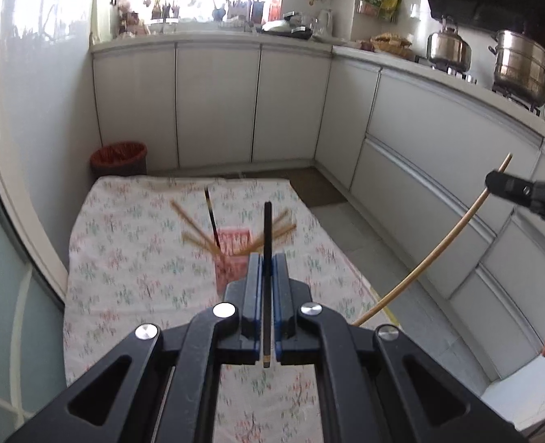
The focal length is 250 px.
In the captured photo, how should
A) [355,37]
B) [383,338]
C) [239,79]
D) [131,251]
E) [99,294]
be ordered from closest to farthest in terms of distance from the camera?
[383,338] → [99,294] → [131,251] → [239,79] → [355,37]

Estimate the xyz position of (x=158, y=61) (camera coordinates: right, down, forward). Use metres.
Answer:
(-0.501, -0.687, 0.843)

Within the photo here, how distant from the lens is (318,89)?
47.65 inches

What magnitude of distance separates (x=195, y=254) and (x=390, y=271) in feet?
2.659

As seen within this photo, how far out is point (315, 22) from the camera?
1.260 meters

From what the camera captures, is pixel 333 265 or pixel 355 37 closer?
pixel 333 265

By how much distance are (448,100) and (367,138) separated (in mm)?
463

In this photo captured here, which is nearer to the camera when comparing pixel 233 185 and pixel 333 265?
pixel 333 265

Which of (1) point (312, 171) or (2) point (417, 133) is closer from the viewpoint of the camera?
(2) point (417, 133)

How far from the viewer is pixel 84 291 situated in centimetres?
38.4

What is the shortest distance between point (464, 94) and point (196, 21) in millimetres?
1526

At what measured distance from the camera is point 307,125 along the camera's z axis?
134.1 cm

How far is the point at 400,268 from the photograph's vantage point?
983 millimetres

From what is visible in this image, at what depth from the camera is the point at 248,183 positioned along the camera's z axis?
758 millimetres

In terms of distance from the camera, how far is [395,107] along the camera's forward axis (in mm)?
840

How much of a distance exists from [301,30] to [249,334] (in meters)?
1.336

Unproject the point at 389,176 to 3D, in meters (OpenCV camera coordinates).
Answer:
(0.496, -0.180, 0.963)

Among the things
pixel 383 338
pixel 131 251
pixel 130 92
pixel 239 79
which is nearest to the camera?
pixel 383 338

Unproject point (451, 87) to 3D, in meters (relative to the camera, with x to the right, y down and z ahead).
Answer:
(0.592, -0.418, 0.572)

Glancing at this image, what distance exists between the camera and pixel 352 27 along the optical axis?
47.75 inches

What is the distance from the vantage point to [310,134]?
1389 millimetres

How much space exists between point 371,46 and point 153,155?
1.431 metres

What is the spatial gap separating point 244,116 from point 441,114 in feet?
2.987
